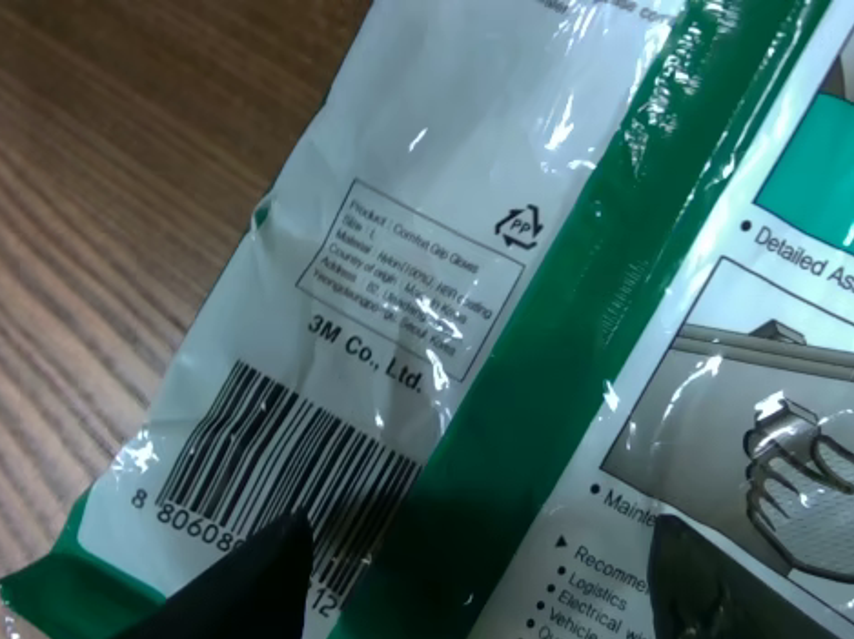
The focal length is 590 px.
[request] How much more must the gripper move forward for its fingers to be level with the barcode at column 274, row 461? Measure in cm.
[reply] 1.1 cm along the approach axis.
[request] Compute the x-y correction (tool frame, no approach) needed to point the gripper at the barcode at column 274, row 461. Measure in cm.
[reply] 3.6 cm left and 0.7 cm up to line up with the barcode at column 274, row 461.
